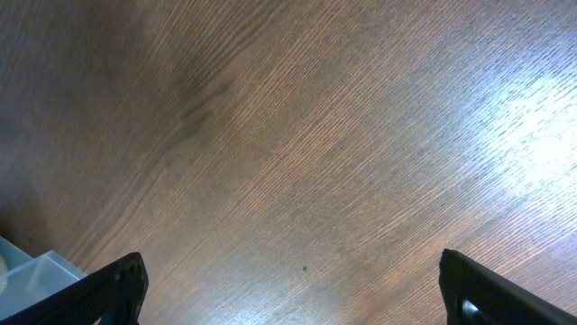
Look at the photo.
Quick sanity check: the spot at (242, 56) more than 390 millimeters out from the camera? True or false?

false

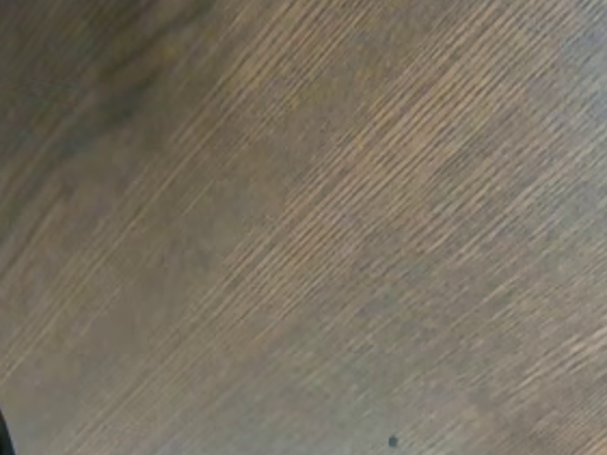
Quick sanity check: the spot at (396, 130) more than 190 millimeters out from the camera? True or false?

true

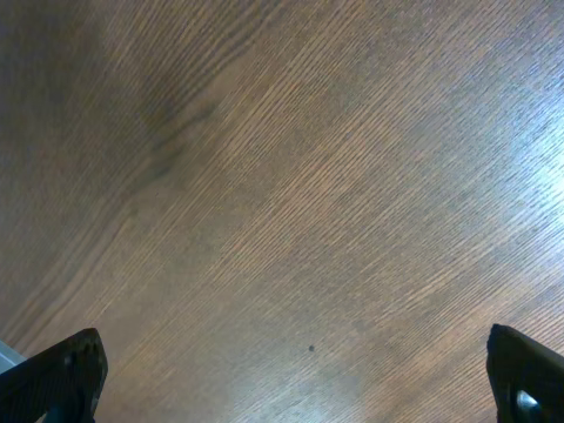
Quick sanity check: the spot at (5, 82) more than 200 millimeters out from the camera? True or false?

true

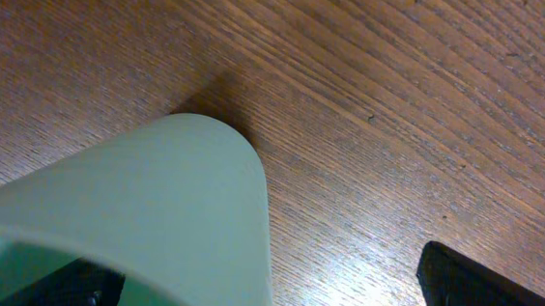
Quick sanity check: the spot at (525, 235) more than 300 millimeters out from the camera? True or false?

false

